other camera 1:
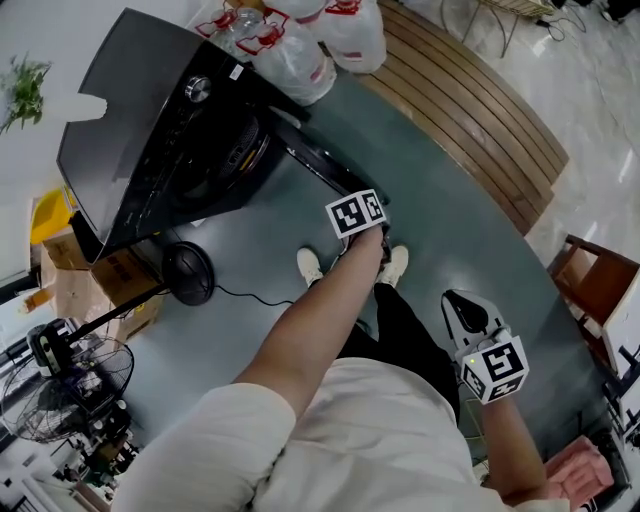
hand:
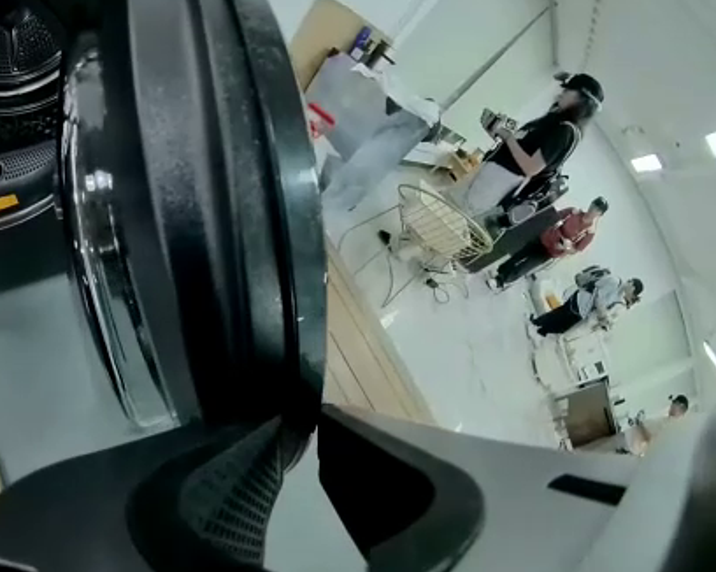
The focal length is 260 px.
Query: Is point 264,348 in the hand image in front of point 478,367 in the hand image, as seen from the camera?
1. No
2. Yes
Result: 2
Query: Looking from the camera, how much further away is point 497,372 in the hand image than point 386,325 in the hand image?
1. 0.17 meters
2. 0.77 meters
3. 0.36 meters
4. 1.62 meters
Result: 2
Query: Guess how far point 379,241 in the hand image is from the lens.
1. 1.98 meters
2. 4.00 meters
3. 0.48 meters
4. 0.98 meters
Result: 1
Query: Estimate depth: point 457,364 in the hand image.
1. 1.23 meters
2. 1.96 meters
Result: 2
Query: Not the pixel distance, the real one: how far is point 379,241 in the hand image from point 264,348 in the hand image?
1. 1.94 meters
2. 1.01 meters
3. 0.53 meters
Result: 1
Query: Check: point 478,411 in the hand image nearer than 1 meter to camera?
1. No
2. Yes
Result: 1
